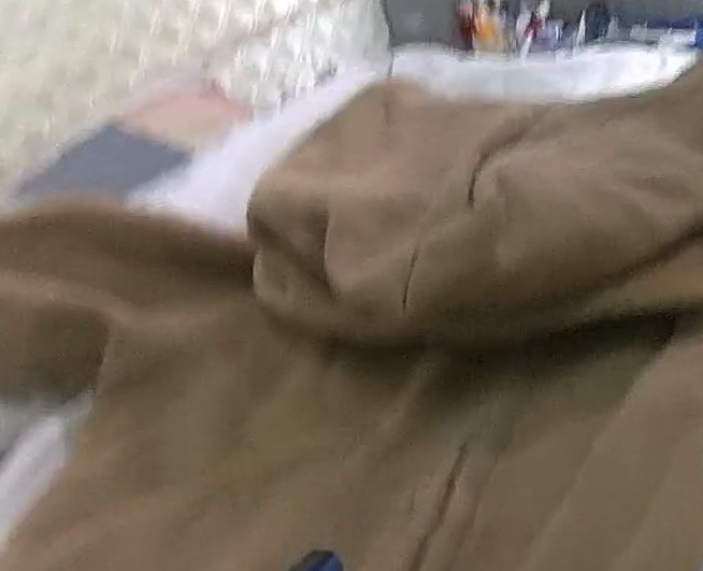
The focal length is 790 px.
Operator: Depth to point 635,42, please. Report lengths in cm.
Robot: 129.7
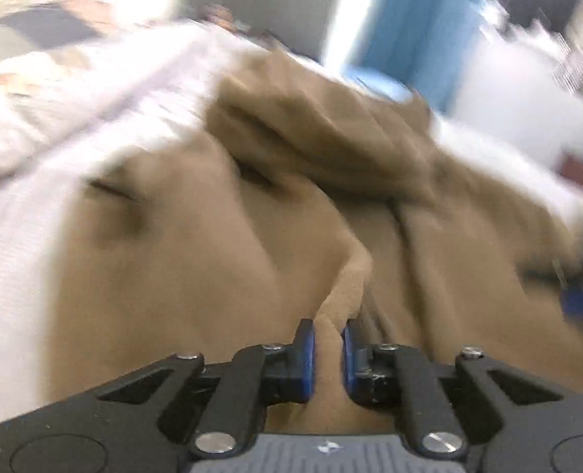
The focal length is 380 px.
Operator: Depth to point 120,191, please. Report lengths in cm.
Robot: 32.9
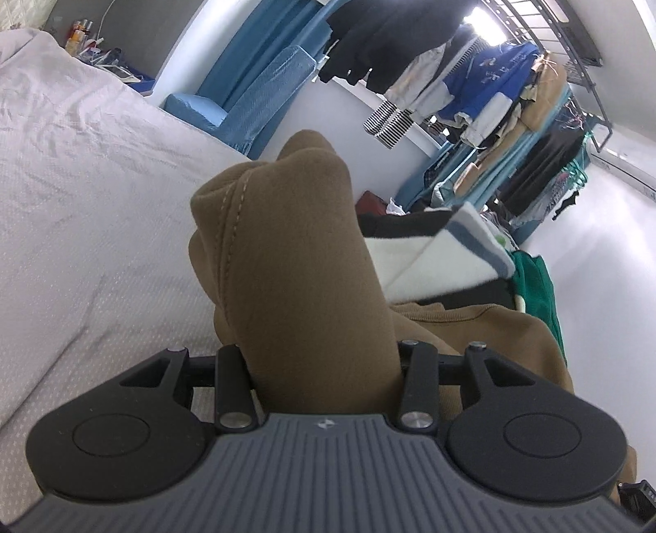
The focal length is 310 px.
Operator: Depth to point 437,147, please. Report lengths in cm.
Robot: 213.3
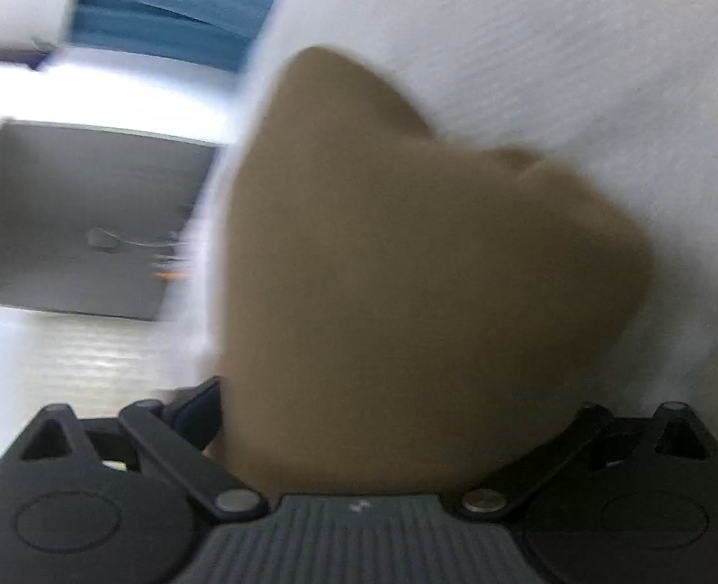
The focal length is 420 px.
Operator: Depth to point 155,220, please. Report lengths in cm.
Robot: 147.3
